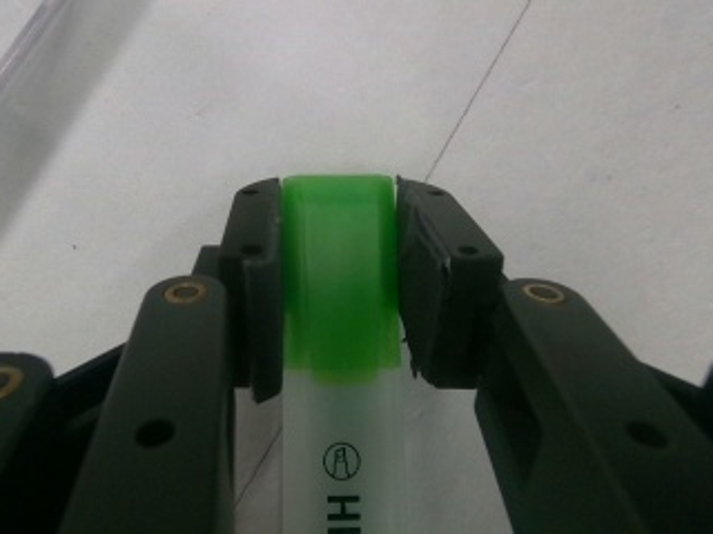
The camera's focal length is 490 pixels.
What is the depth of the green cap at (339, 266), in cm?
9.1
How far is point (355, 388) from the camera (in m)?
0.09
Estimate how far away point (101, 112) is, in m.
0.11
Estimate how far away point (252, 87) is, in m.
0.11
